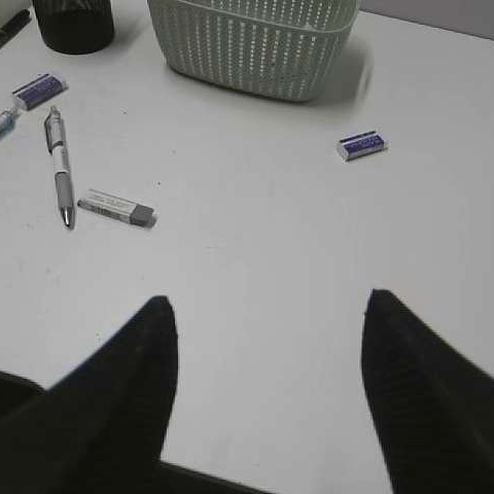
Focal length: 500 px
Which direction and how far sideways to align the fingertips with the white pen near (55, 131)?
left 19.0 cm
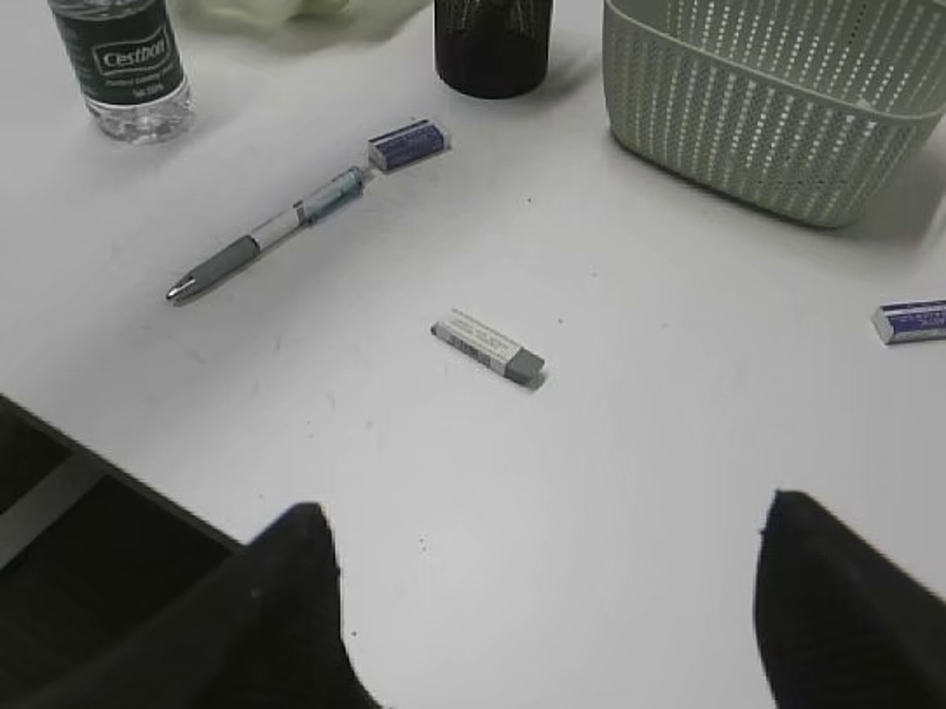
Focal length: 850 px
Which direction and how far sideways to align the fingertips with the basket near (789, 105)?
right 13.2 cm
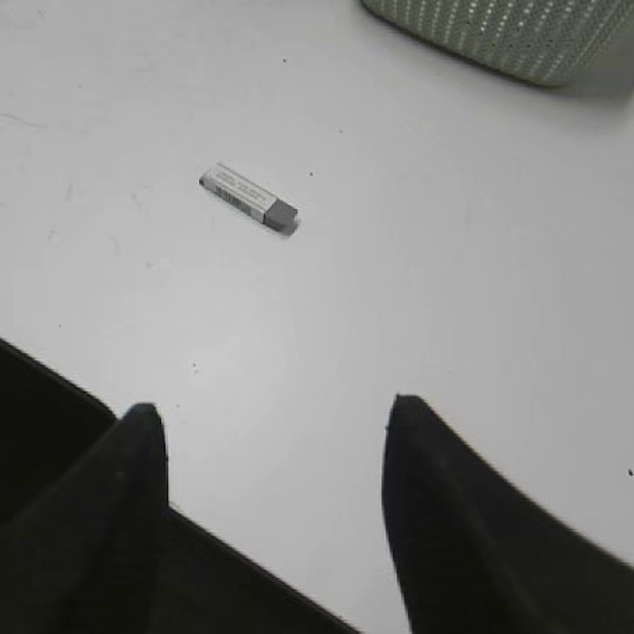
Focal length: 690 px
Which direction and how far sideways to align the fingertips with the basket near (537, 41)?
right 17.0 cm
